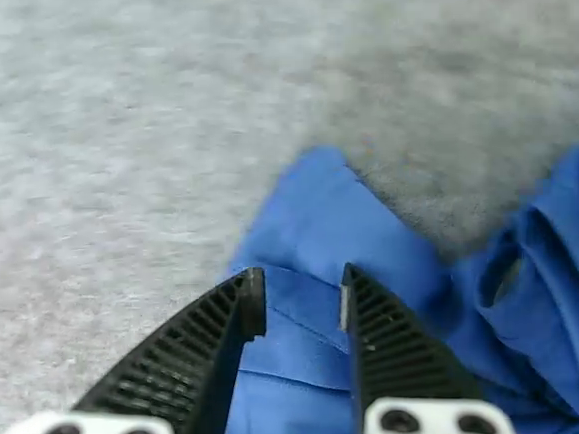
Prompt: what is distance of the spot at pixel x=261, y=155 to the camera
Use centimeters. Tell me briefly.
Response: Roughly 16.1 centimeters from the viewpoint.

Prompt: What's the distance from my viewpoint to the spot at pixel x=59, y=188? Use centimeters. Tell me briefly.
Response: Estimated at 16.1 centimeters.

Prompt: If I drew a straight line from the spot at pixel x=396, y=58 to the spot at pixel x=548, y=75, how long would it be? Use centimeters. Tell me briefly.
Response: I get 5.3 centimeters.

